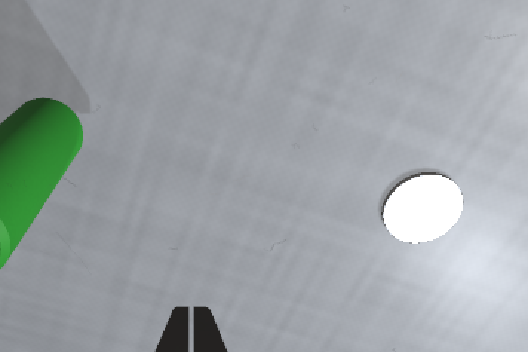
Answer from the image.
lateral move to align with the coin ... 7.6cm to the right
the coin distance from viewpoint ... 16.3cm
